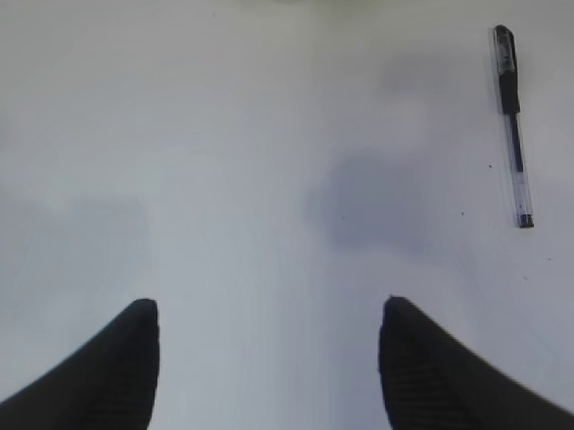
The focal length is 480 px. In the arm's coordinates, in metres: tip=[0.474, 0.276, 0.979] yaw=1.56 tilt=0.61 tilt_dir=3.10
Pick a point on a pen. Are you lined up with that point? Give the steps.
Pen: pixel (513, 124)
Going straight down, the gripper lands at: (258, 326)
Error right in the picture ≈ 0.181 m
Error up in the picture ≈ 0.144 m
Picture right, in the arm's axes = (cos(yaw), sin(yaw)) = (cos(1.56), sin(1.56)) = (0.011, 1.000)
Picture up, in the arm's axes = (-sin(yaw), cos(yaw)) = (-1.000, 0.011)
Move = error right × picture right + error up × picture up = 0.181 × (0.011, 1.000) + 0.144 × (-1.000, 0.011) = (-0.142, 0.183) m
New position = tip + move = (0.474, 0.276) + (-0.142, 0.183) = (0.332, 0.459) m
Length of the move = √((-0.142)² + 0.183²) = 0.232 m
Lined up (within 0.02 m)? 0.232 ≥ 0.02, so no
